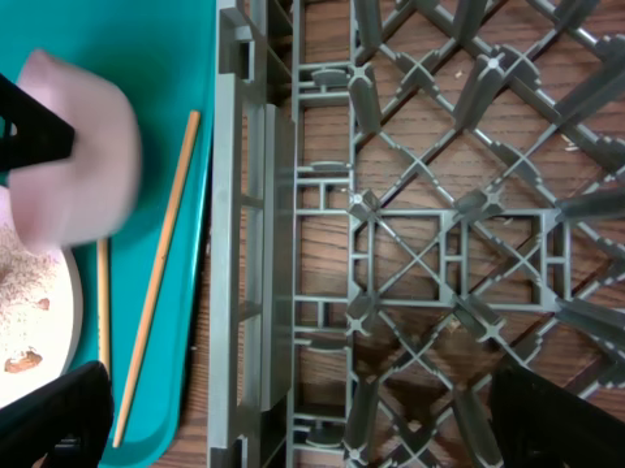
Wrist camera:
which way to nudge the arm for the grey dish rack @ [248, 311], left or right left
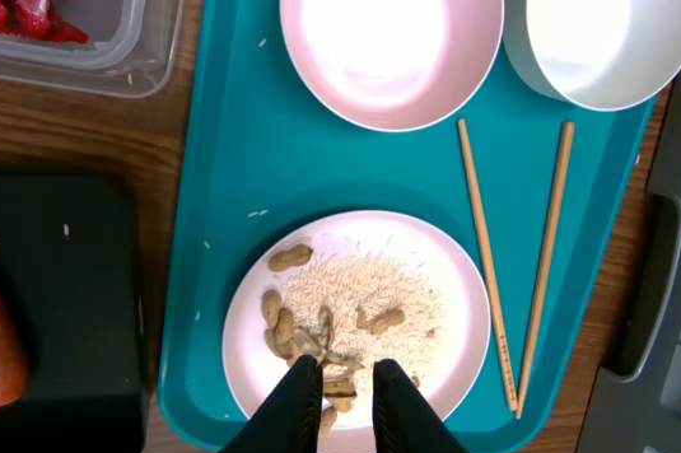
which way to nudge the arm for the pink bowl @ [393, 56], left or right right
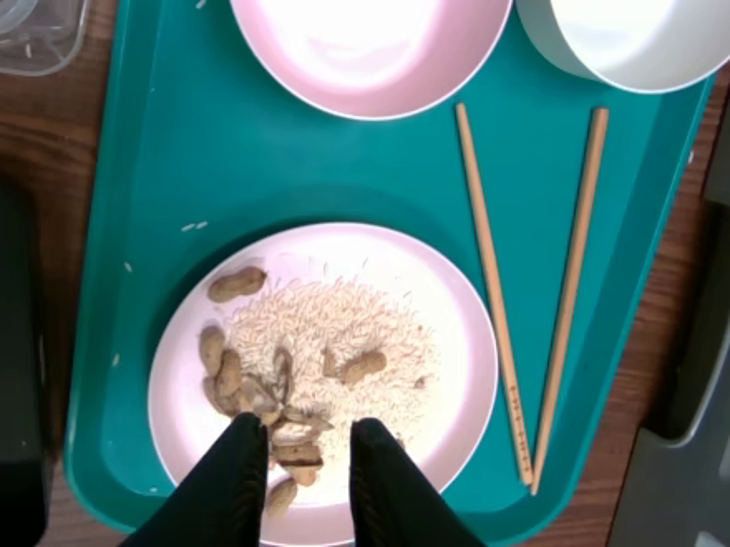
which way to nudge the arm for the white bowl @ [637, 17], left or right right
